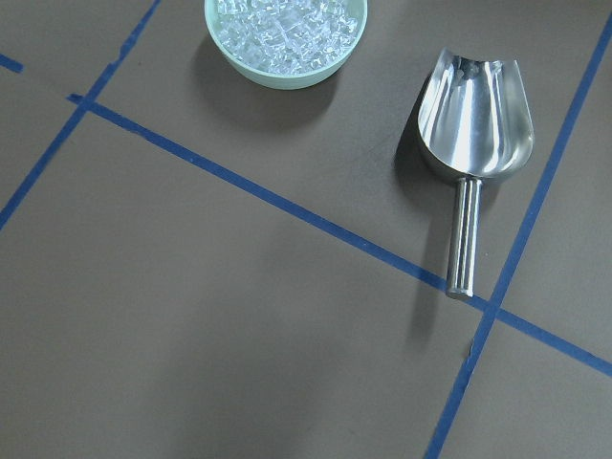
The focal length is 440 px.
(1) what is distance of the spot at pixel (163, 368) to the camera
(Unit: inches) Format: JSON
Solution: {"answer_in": 13.8}
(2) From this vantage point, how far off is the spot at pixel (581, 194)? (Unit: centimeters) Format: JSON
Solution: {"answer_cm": 39.6}
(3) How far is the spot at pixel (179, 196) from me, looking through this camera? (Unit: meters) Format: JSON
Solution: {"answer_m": 0.383}
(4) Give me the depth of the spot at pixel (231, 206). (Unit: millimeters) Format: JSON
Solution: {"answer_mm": 383}
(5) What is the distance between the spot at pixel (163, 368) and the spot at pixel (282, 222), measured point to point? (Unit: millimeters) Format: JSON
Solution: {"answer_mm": 151}
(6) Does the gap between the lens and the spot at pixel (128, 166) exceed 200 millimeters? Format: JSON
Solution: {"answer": true}
